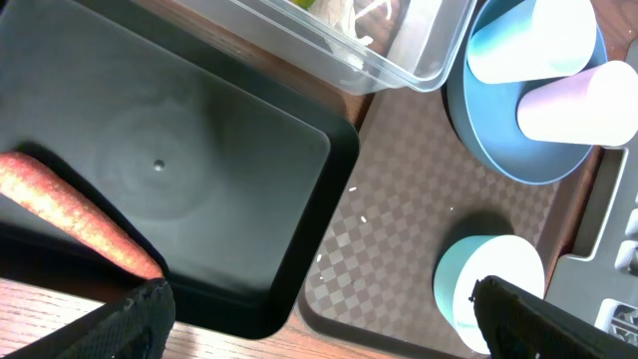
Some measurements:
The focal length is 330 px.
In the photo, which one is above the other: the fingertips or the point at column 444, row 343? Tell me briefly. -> The fingertips appear above the point at column 444, row 343 in the photo.
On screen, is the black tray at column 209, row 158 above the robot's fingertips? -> Yes.
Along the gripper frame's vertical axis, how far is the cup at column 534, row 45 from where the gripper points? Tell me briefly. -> Move the gripper 0.056 m up.
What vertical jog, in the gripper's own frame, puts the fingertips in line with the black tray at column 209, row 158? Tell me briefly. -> It's 0.027 m down in the gripper's frame.
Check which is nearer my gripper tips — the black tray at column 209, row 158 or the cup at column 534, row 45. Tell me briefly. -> Pretty sure it's the black tray.
